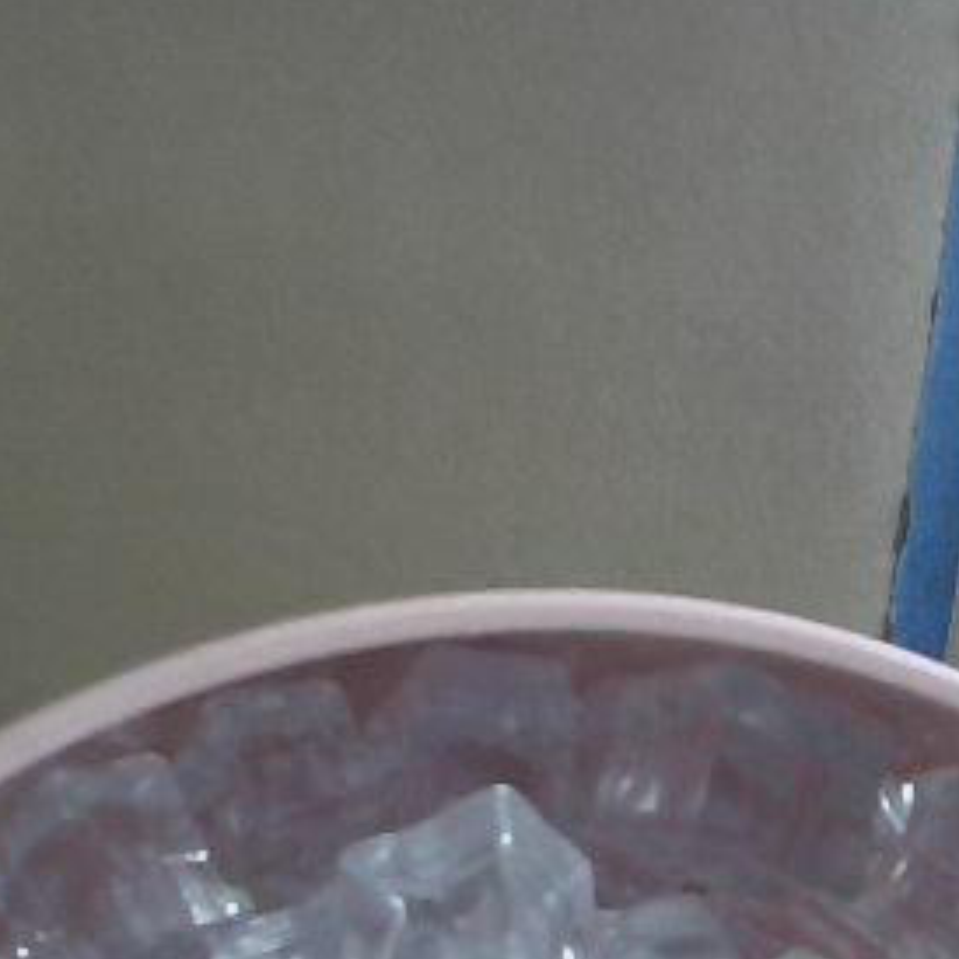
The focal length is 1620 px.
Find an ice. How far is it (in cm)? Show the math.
Pixel: (467, 908)
Endpoints: (341, 927), (568, 941)
Size in the image = √((568 − 341)² + (941 − 927)²) = 227 px
Real size ≈ 2.5 cm
Depth = focal length × real size / size in the image = 1620 × 2.5 / 227 = 17.8 cm
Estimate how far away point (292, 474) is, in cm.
24.1
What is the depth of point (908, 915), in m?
0.182
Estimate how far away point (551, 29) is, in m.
0.241
